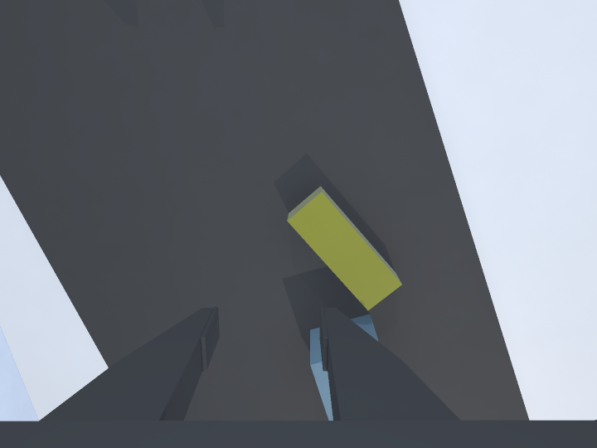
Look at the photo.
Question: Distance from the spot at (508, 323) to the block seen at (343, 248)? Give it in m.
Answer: 0.122 m.

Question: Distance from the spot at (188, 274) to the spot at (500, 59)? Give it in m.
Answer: 0.216 m.

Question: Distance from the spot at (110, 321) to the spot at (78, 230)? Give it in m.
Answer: 0.062 m.

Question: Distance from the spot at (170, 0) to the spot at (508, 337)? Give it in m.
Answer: 0.280 m.

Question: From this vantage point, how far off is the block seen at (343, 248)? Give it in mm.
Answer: 236 mm.

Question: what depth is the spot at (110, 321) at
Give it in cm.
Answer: 27.2 cm.

